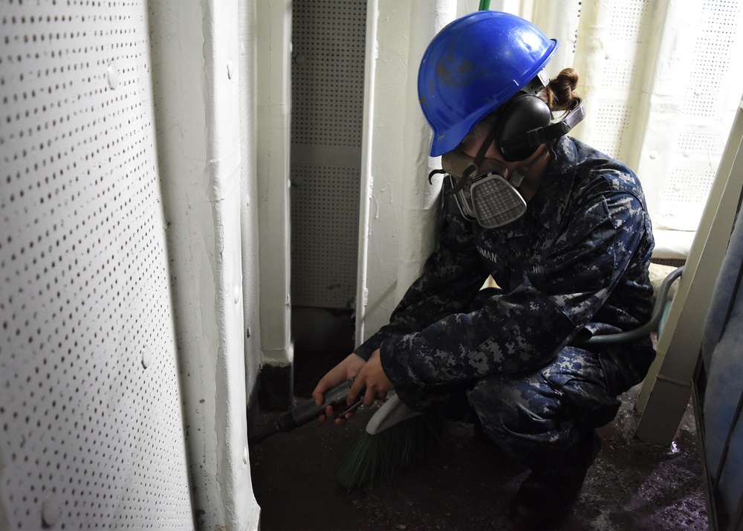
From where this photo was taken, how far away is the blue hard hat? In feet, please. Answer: about 4.9 feet
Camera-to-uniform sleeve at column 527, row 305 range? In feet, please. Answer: about 5.0 feet
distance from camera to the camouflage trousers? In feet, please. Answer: about 5.2 feet
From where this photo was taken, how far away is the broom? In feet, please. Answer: about 5.9 feet
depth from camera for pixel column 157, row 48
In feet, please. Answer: about 3.9 feet
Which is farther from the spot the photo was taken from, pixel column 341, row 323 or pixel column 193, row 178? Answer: pixel column 341, row 323
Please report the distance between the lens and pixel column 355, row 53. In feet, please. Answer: about 6.4 feet
